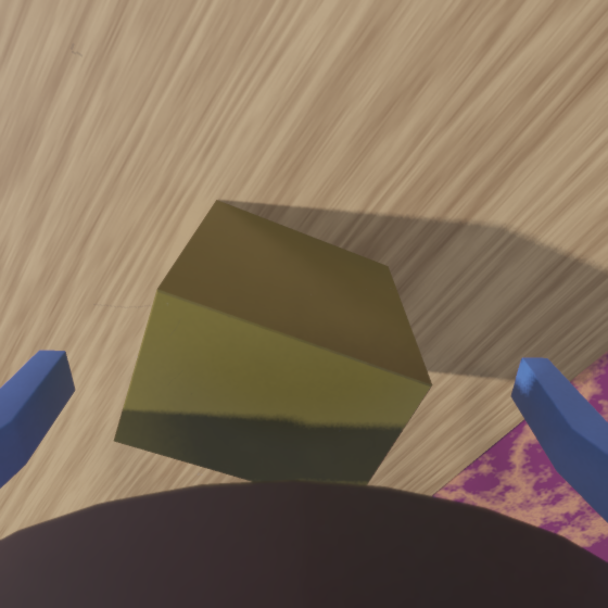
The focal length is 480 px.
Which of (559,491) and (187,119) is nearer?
(187,119)

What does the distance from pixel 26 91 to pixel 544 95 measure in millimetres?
136

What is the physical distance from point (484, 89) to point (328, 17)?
44mm

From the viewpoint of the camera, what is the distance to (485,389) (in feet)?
0.551

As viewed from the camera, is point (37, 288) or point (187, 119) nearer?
point (187, 119)

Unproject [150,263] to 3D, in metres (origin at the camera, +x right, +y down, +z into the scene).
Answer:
(-0.048, -0.013, 0.147)

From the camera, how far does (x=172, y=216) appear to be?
14.0 centimetres

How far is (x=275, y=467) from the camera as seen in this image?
10.3 cm

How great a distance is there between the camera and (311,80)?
0.123 meters

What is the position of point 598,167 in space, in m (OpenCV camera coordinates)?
(0.082, -0.038, 0.132)

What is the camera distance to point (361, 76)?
0.123 metres

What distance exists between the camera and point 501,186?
135 mm

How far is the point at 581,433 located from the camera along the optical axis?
3.60 inches

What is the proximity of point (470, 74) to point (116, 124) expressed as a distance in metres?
0.094

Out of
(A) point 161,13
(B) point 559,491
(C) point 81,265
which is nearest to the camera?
(A) point 161,13

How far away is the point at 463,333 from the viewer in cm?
15.8

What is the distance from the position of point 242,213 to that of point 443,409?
0.330ft
